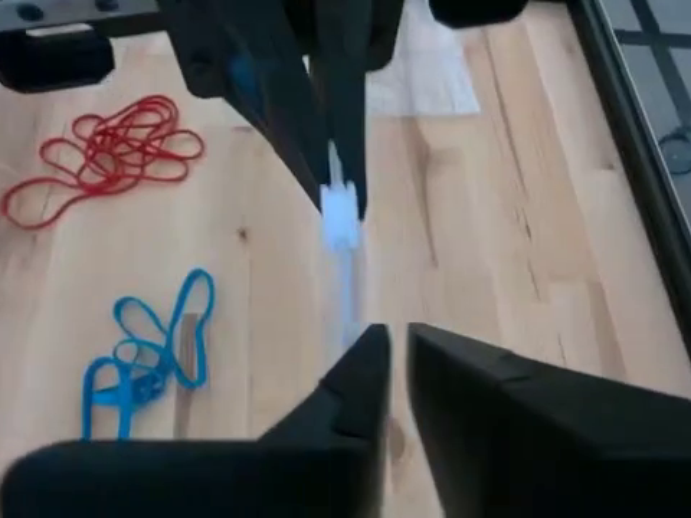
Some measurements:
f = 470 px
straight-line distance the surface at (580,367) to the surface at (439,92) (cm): 25.4
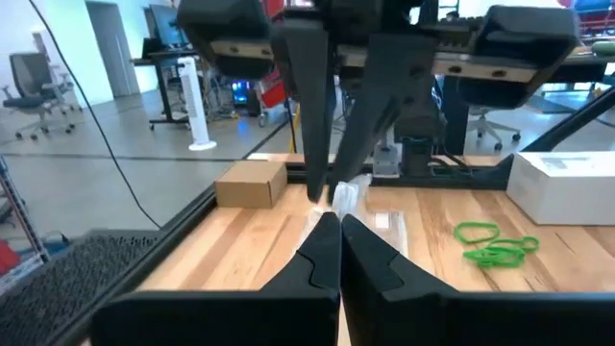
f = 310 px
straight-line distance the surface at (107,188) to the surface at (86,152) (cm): 134.6
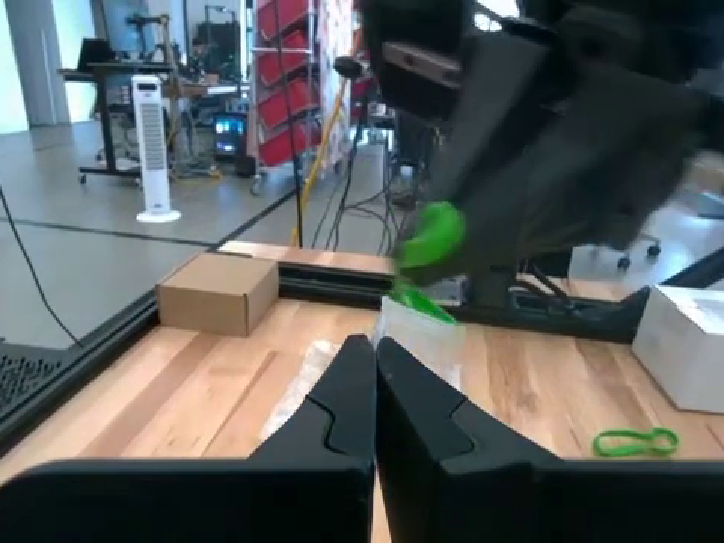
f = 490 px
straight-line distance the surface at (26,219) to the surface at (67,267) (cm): 105.0
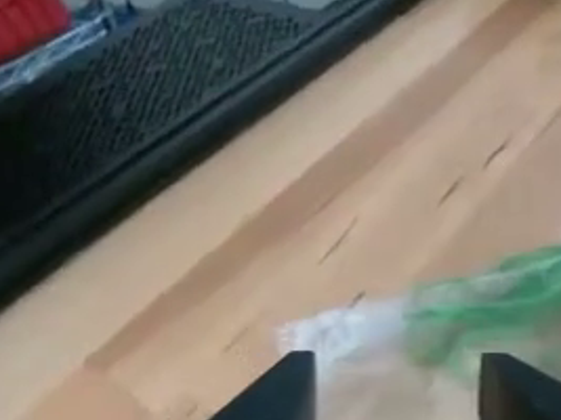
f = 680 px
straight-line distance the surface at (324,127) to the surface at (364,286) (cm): 12.8
